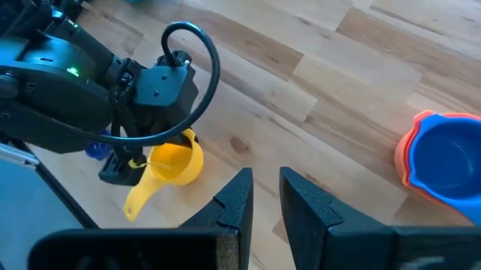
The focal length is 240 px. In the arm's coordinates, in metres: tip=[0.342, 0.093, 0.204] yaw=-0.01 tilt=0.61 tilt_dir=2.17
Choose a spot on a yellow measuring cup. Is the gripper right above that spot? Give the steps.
Yellow measuring cup: at (174, 160)
Going straight down, the gripper lands at: (317, 171)
Gap right in the picture ≈ -0.181 m
Gap up in the picture ≈ 0.013 m
Picture right, in the arm's axes = (cos(yaw), sin(yaw)) = (cos(-0.01), sin(-0.01)) = (1.000, -0.010)
Picture up, in the arm's axes = (-sin(yaw), cos(yaw)) = (0.010, 1.000)
Move = gap right * picture right + gap up * picture up = -0.181 * (1.000, -0.010) + 0.013 * (0.010, 1.000) = (-0.181, 0.015) m
New position = tip + move = (0.342, 0.093) + (-0.181, 0.015) = (0.161, 0.108) m
Distance to move = sqrt((-0.181)^2 + 0.015^2) = 0.182 m
Lined up (within 0.02 m)? 0.182 >= 0.02, so no
